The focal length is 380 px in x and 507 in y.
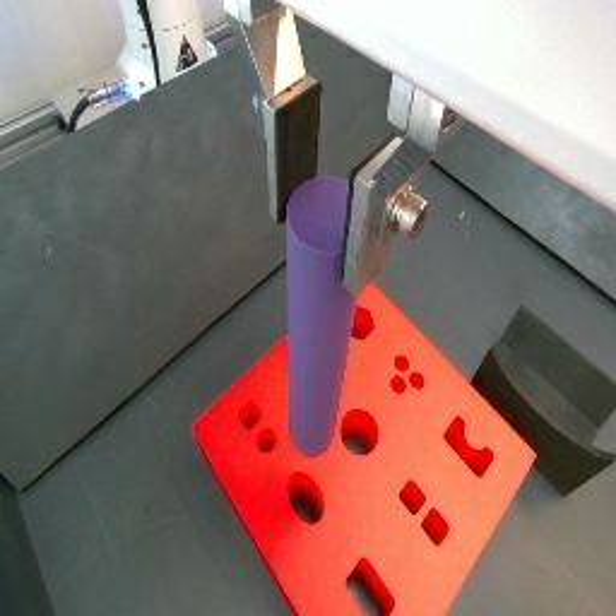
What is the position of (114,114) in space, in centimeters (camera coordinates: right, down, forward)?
(-19.7, -15.6, 39.4)

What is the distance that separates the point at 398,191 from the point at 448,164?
535mm

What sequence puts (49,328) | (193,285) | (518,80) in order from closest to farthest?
1. (518,80)
2. (49,328)
3. (193,285)

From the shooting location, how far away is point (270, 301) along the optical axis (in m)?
0.481

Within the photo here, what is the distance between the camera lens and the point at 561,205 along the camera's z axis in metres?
0.493

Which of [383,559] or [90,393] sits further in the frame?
[90,393]

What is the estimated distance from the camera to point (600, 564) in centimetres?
34.7

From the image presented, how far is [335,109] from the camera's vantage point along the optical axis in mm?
536

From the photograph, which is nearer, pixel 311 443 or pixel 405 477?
pixel 311 443

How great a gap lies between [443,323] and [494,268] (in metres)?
0.112

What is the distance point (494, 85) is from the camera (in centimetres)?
6.4

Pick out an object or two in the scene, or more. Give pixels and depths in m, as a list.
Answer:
- long purple peg [314,326]: 0.176 m
- red block [470,542]: 0.308 m

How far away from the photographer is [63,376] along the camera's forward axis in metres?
0.373

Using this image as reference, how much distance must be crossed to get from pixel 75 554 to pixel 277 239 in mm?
335

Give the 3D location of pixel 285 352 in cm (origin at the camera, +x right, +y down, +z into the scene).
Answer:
(-1.6, 3.2, 39.0)

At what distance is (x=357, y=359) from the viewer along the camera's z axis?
1.271 feet

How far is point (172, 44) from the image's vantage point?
0.547 metres

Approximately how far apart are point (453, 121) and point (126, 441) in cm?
39.5
